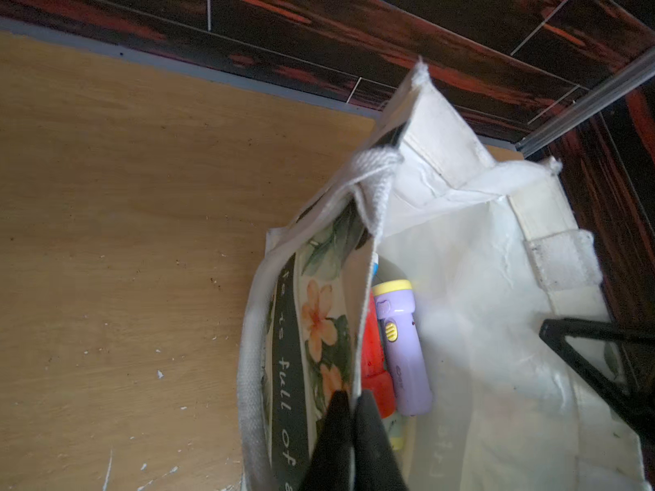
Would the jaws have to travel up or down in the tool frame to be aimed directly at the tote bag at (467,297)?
The gripper should go down.
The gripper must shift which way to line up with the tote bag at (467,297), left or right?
It's right for the tote bag at (467,297).
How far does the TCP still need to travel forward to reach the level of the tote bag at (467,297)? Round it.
0.13 m along the approach axis.
